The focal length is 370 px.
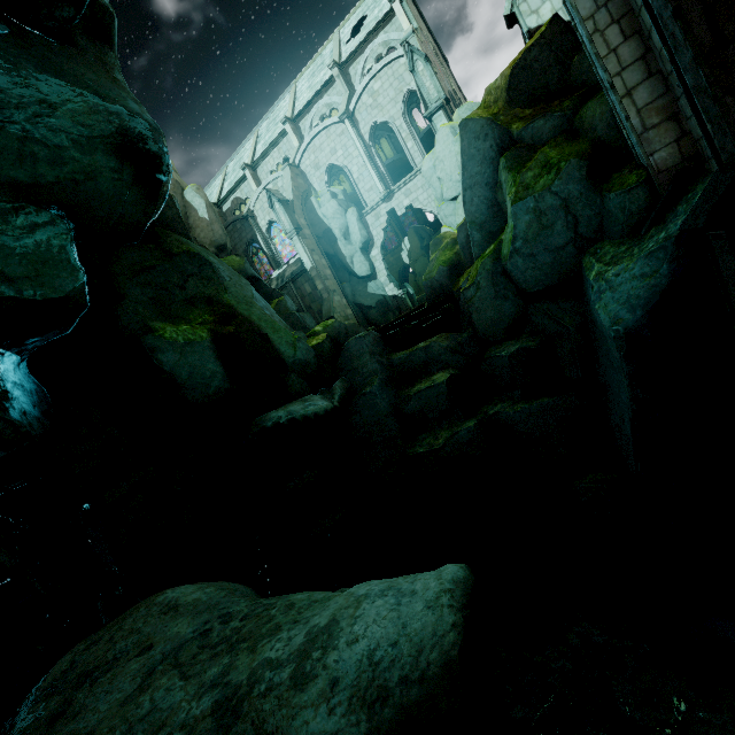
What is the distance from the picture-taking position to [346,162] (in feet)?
90.5

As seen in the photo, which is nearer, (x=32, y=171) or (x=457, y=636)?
(x=457, y=636)

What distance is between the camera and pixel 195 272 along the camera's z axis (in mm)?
9656

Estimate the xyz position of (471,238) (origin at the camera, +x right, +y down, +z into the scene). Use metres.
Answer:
(2.74, -3.40, 9.68)

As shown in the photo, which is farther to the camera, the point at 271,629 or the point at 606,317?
the point at 606,317

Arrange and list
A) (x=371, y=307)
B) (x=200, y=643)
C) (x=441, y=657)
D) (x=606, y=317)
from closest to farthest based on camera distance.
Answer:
(x=441, y=657)
(x=200, y=643)
(x=606, y=317)
(x=371, y=307)

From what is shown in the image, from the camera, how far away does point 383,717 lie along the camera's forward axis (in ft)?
8.30

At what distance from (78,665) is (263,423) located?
14.6ft

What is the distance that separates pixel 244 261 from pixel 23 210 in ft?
21.9

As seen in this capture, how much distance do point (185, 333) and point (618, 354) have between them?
26.6ft

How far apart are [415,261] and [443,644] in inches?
1636

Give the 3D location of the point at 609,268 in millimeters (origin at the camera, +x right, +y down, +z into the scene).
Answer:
(3970, -1631, 6035)

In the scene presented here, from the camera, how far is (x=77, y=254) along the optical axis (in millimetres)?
8047

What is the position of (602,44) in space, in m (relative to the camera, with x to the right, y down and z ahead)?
(3.59, -4.94, 5.62)

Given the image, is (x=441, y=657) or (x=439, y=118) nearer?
(x=441, y=657)

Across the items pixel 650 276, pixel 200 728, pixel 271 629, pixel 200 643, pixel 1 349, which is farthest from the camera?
pixel 1 349

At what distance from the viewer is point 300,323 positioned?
522 inches

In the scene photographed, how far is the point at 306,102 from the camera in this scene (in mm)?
31062

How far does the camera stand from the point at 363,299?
28109 mm

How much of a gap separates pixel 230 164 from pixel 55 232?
135ft

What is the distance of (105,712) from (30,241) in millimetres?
7168

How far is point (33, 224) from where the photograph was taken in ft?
21.7

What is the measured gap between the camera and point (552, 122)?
7551mm
